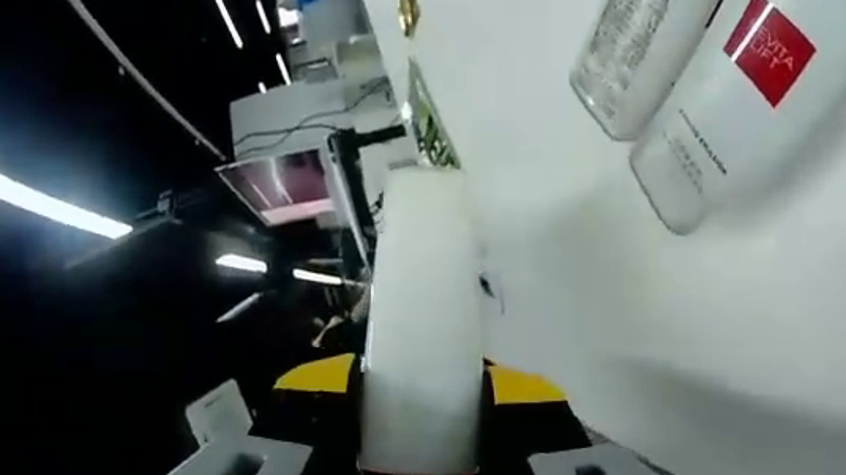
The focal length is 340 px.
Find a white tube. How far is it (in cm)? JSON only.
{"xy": [422, 349], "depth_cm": 9.4}
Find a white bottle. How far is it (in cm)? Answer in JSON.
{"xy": [671, 10], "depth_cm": 4.3}
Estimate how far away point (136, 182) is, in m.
2.239
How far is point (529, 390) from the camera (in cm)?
8.1
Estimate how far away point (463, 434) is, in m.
0.077
